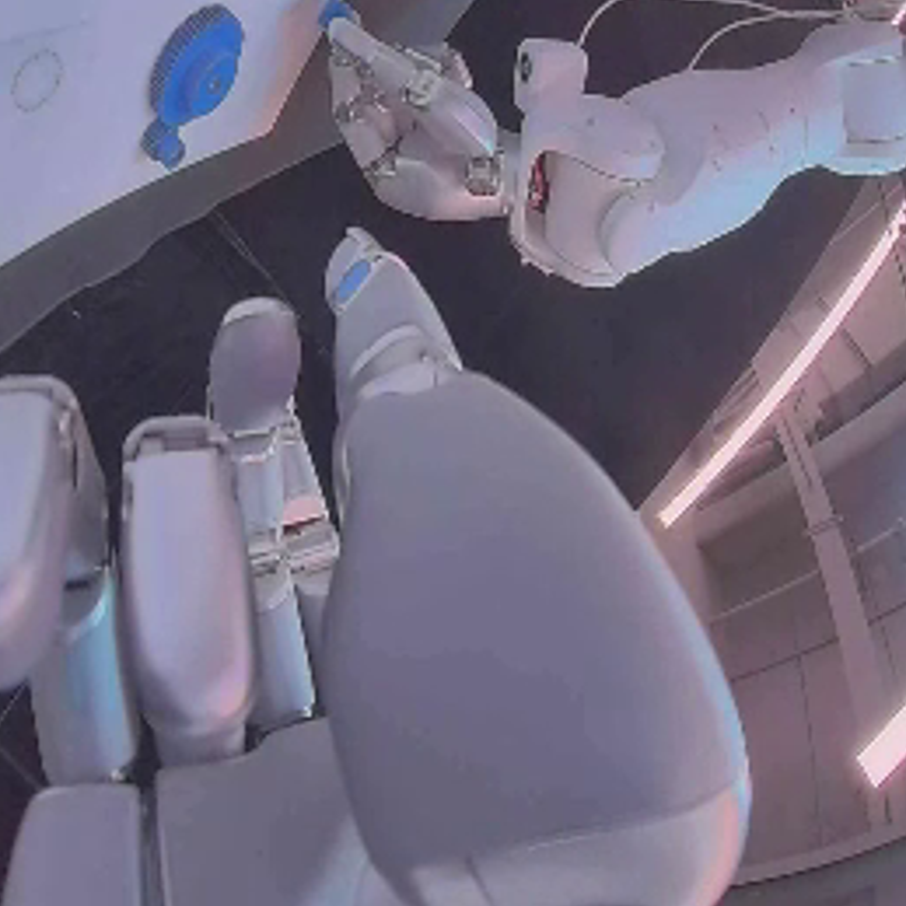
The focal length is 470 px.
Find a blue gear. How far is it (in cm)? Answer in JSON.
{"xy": [197, 64], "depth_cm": 20.3}
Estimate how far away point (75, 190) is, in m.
0.202
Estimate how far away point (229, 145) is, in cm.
33.3
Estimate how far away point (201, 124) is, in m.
0.276
